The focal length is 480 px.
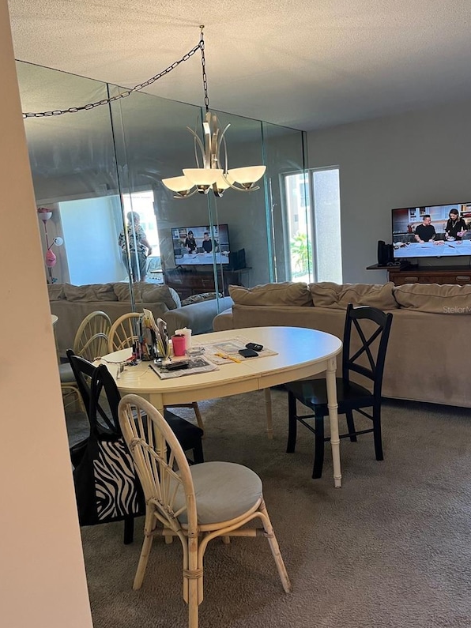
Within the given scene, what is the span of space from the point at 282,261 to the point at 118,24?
4.14 meters

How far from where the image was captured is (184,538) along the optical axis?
156cm

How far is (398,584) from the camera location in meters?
1.75

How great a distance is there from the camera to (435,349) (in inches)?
121

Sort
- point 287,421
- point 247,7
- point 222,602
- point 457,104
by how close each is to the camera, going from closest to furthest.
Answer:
point 222,602 < point 247,7 < point 287,421 < point 457,104

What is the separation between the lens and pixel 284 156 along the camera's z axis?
21.0 feet

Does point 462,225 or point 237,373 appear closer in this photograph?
point 237,373

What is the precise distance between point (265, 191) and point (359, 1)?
346 cm

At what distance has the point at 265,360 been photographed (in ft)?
7.34

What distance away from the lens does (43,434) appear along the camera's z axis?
846mm

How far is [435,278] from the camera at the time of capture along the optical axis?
553cm

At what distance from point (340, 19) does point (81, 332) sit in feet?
8.64

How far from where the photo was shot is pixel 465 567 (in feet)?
5.94

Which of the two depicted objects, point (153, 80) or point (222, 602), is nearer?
point (222, 602)

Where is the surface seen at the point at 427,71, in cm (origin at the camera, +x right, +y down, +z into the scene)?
(161, -204, 401)

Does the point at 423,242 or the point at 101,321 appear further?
the point at 423,242

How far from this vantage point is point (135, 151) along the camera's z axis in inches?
163

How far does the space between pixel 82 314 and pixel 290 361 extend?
7.49ft

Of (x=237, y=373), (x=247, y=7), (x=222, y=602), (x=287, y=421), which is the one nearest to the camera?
(x=222, y=602)

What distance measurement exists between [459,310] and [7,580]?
280cm

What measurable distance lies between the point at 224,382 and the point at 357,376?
5.65 ft

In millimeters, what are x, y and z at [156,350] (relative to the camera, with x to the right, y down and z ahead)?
(-397, 182, 2386)

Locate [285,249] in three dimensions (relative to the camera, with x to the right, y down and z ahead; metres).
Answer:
(0.68, -0.88, 6.52)
